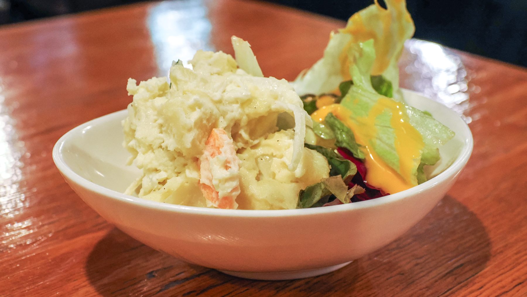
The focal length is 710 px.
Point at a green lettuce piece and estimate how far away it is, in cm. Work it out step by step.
Position in the image: (383, 123)
Endpoints: (349, 51), (428, 164)
Apparent size = √((428 − 349)² + (164 − 51)²) = 138 px
True size ≈ 5.9 cm
Distance = focal length × true size / apparent size = 710 × 5.9 / 138 = 30.4 cm
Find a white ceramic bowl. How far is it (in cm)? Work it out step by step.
Position in the image: (242, 227)
Endpoints: (68, 182), (429, 211)
Apparent size = √((429 − 68)² + (211 − 182)²) = 362 px
True size ≈ 13.0 cm
Distance = focal length × true size / apparent size = 710 × 13.0 / 362 = 25.5 cm
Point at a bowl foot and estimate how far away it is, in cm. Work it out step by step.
Position in the image: (285, 273)
Endpoints: (220, 271), (350, 262)
Apparent size = √((350 − 220)² + (271 − 262)²) = 130 px
True size ≈ 5.1 cm
Distance = focal length × true size / apparent size = 710 × 5.1 / 130 = 27.9 cm
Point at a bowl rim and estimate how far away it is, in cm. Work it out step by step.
Position in the image: (258, 212)
Endpoints: (68, 177), (466, 162)
Apparent size = √((466 − 68)² + (177 − 162)²) = 398 px
True size ≈ 14.2 cm
Distance = focal length × true size / apparent size = 710 × 14.2 / 398 = 25.3 cm
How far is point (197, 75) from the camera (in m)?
0.29
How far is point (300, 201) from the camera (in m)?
0.27
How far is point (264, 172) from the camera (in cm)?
28.3
